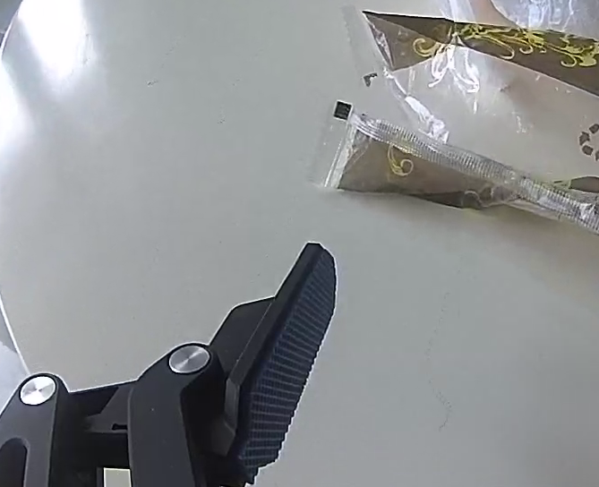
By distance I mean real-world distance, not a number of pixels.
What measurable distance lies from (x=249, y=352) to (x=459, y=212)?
110mm

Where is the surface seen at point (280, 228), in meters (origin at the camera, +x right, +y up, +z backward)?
(-0.006, 0.005, -0.180)

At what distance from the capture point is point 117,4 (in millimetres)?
260

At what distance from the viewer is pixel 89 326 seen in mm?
168

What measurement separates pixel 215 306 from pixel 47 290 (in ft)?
0.204

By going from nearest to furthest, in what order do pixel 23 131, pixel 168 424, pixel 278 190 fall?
pixel 168 424, pixel 278 190, pixel 23 131

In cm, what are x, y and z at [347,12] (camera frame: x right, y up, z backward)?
(1.9, 10.5, -23.8)

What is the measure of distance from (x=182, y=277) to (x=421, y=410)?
0.270 ft

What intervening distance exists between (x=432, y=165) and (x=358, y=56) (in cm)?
7.6

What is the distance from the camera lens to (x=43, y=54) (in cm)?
24.4

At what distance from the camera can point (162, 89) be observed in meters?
0.221

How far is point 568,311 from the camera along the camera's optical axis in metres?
0.152

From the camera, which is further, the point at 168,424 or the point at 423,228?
the point at 423,228

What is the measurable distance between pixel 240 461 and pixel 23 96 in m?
0.216

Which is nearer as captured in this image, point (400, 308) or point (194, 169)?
point (400, 308)

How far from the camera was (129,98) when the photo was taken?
0.220 metres

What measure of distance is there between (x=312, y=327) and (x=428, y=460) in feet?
0.193

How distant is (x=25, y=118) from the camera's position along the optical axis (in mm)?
221

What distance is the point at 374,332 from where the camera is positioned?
0.158 m

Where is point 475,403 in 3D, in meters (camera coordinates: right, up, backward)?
(0.045, -0.046, -0.143)

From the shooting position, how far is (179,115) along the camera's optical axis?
0.212 metres

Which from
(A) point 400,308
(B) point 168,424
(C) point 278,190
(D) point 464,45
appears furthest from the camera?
(C) point 278,190

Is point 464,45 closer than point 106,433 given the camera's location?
No
